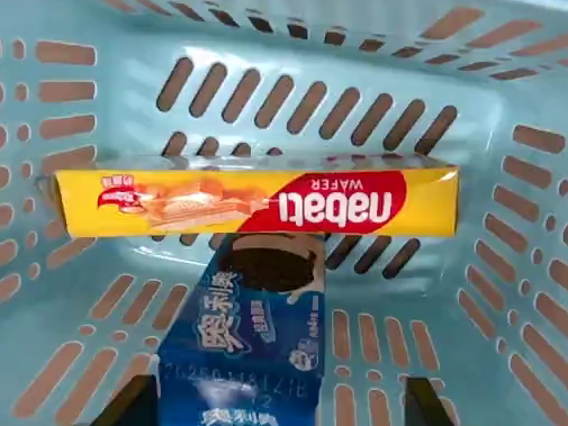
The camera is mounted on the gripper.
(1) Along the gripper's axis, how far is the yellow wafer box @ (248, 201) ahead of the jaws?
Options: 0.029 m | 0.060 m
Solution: 0.060 m
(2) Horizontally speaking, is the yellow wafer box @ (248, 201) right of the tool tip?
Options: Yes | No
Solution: No
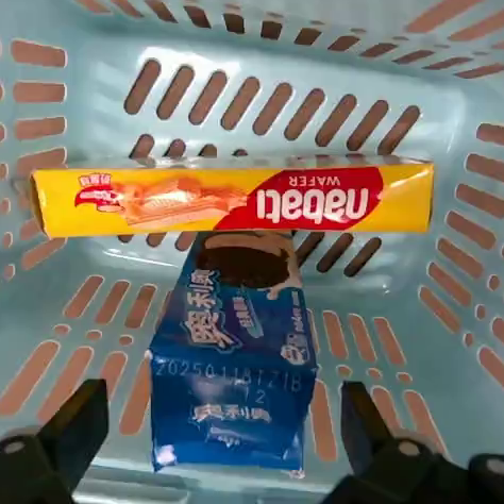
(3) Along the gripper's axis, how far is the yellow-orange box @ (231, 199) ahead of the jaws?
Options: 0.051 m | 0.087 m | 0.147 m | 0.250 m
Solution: 0.051 m
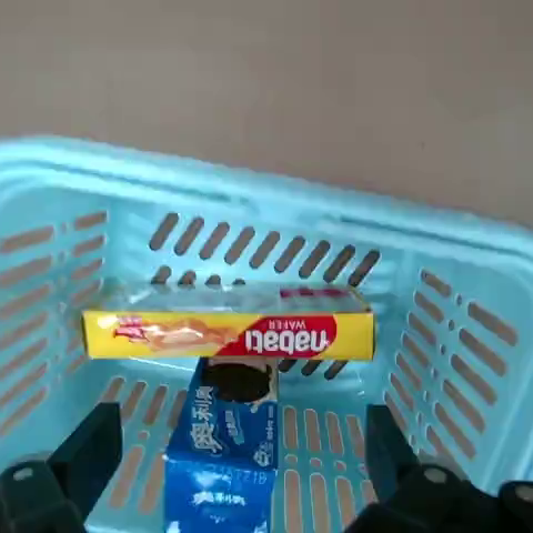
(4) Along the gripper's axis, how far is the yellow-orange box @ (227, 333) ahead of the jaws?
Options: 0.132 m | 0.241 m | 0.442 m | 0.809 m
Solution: 0.132 m
